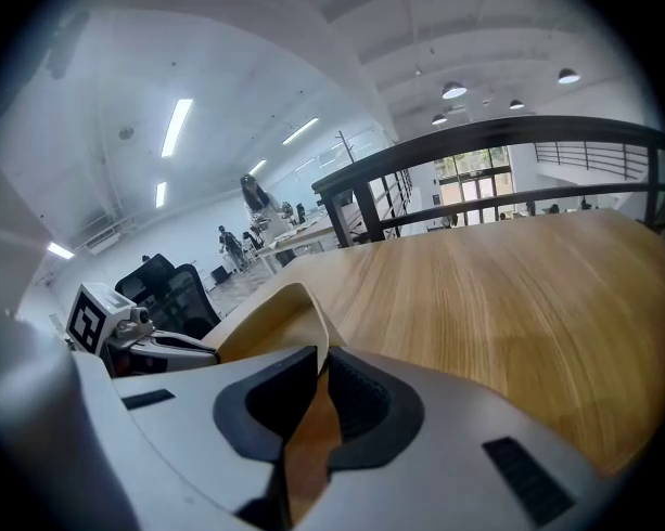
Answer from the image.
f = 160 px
closer to camera: point (333, 413) or point (433, 170)? Answer in a sentence.
Between point (333, 413) and point (433, 170), the one more in the foreground is point (333, 413).

What is the distance between the wall at pixel (271, 315) and point (420, 158), measured point to point? Answer in a sentence.
The estimated distance from point (420, 158) to the wall at pixel (271, 315) is 55.6 centimeters.

Let me check the distance from point (293, 336) to point (433, 170). Answer in a sentence.
A string stretched from point (293, 336) to point (433, 170) would measure 760.3 centimeters.

Camera distance of the wall at pixel (271, 315)? Answer in a sentence.
The z-distance from the camera to the wall at pixel (271, 315) is 17.0 centimeters.

What's the range from the camera to point (397, 255)? Tell me briefly.
Point (397, 255) appears at a camera distance of 39.1 centimeters.

How far does point (281, 310) lie from the point of view of this shot? Tell me briefly.
The photo places point (281, 310) at a depth of 17.0 centimeters.

